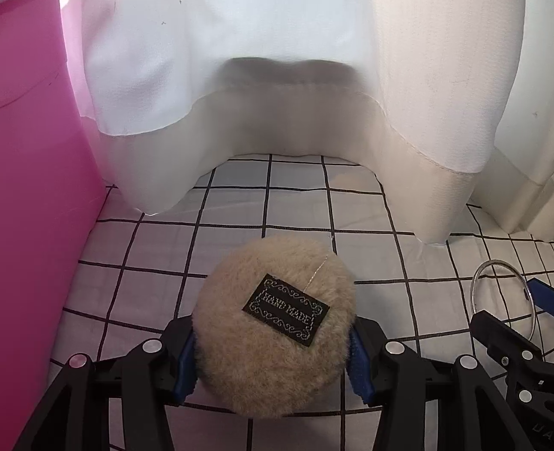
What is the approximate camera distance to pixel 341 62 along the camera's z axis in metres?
0.17

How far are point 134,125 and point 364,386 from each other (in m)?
0.17

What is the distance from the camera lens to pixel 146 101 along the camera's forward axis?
128mm

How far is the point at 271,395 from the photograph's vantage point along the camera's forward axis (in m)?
0.07

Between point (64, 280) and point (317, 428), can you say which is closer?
point (317, 428)

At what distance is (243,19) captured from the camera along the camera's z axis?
5.73 inches

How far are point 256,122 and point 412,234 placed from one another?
0.512 feet

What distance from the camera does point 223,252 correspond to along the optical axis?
0.17 metres

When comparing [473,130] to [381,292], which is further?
[381,292]

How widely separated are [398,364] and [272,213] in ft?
0.46

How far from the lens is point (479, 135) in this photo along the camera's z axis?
10.4 cm

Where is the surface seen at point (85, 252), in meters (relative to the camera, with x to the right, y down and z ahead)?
(-0.147, 0.020, 0.161)

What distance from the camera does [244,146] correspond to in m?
0.23

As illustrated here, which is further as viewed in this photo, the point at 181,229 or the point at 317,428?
the point at 181,229

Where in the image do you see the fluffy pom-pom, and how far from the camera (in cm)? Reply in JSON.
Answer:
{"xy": [274, 324], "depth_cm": 8.0}

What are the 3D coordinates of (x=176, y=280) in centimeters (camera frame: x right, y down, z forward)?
(-6.3, 3.5, 15.4)

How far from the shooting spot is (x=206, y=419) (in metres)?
0.10

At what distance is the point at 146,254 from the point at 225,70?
0.15m
